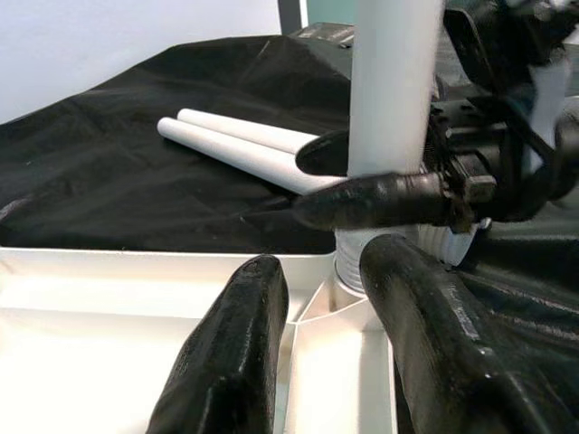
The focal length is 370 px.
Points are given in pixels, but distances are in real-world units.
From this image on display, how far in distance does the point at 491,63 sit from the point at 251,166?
0.755 feet

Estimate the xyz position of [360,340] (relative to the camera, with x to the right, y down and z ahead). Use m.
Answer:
(0.038, 0.069, 0.204)

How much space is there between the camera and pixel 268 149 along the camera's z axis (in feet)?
1.122

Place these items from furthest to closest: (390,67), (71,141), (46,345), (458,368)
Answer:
(71,141) > (46,345) > (390,67) > (458,368)

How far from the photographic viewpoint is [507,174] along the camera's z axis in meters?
0.163

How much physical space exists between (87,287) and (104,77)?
1.295ft

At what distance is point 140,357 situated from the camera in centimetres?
21.3

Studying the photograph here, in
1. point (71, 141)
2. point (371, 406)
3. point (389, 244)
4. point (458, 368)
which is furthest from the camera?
point (71, 141)

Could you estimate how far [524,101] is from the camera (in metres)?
0.149

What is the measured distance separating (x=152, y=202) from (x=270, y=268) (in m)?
0.265

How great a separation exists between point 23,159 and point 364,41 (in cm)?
39.8

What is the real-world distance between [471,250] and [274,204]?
154 millimetres

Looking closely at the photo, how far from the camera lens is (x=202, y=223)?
29.6 centimetres

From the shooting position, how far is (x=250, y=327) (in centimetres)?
6.6

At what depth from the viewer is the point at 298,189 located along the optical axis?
0.309m

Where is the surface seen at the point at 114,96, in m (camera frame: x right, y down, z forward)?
(-0.235, -0.160, 0.476)

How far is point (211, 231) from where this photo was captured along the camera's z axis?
0.288 meters

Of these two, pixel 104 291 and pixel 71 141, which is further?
pixel 71 141

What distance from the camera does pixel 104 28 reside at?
499 mm

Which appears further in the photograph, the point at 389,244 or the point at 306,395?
the point at 306,395

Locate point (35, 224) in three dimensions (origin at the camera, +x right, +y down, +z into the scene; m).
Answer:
(-0.217, 0.006, 0.305)

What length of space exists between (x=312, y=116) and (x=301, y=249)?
0.198 metres

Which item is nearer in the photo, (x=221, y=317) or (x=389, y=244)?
(x=221, y=317)
